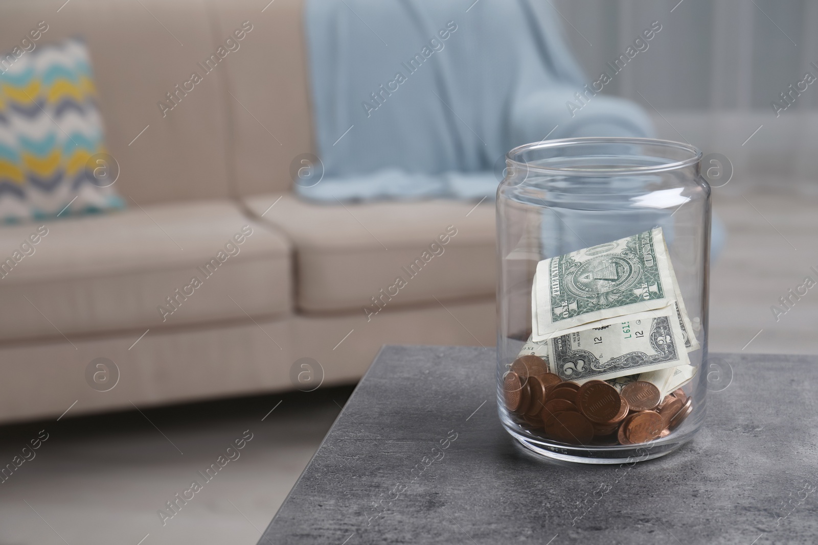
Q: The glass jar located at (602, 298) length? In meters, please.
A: The overall length of the glass jar located at (602, 298) works out to 0.16 m.
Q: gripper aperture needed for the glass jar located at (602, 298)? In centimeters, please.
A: In reality, the glass jar located at (602, 298) is 10 cm wide.
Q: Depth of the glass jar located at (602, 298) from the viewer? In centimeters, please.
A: The glass jar located at (602, 298) has a depth from the camera of 55 cm.
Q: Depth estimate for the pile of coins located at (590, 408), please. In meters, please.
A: The distance between the lens and the pile of coins located at (590, 408) is 0.55 m.
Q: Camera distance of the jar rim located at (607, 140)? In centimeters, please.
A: In this image, the depth of the jar rim located at (607, 140) is roughly 61 cm.
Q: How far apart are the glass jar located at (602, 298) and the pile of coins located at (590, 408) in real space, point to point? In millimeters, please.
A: The vector from the glass jar located at (602, 298) to the pile of coins located at (590, 408) has a length of 53 mm.
